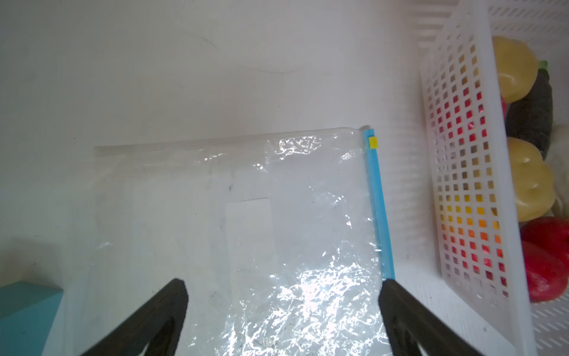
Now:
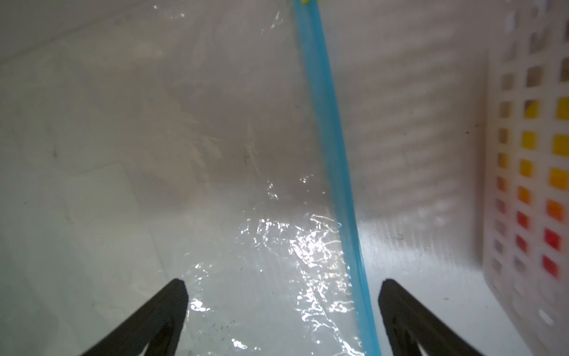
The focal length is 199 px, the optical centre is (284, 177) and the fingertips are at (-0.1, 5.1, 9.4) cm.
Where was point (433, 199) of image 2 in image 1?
[417, 236]
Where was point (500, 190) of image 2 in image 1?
[443, 229]
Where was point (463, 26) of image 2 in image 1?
[421, 165]
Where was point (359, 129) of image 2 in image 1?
[387, 199]
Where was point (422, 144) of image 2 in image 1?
[411, 209]
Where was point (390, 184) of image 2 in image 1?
[399, 226]
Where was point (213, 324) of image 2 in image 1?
[302, 312]
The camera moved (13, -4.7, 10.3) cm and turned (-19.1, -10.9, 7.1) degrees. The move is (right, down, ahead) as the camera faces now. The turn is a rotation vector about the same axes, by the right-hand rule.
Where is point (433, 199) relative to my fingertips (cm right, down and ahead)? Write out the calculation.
Same point in image 1: (417, 236)
Lens distortion: small, but non-square pixels can throw off triangulation
Depth by eye: about 12.2 cm
Right of the camera = (x - centre x) * depth / focal length = (433 - 284) * 12.2 / 199 = 9.1 cm
Down from the camera = (y - centre y) * depth / focal length = (199 - 177) * 12.2 / 199 = 1.3 cm
From the fingertips = (right, down, depth) - fingertips = (9.1, 1.3, 12.2) - (-0.1, 5.1, 9.4) = (9.2, -3.8, 2.8) cm
Is that point where the fingertips would close? no
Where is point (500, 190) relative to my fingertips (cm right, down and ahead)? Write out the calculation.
Same point in image 1: (443, 229)
Lens distortion: small, but non-square pixels can throw off triangulation
Depth by eye: about 11.1 cm
Right of the camera = (x - centre x) * depth / focal length = (500 - 284) * 11.1 / 199 = 12.0 cm
Down from the camera = (y - centre y) * depth / focal length = (190 - 177) * 11.1 / 199 = 0.7 cm
From the fingertips = (right, down, depth) - fingertips = (12.0, 0.7, 11.1) - (-0.1, 5.1, 9.4) = (12.1, -4.4, 1.7) cm
Is that point where the fingertips would close? no
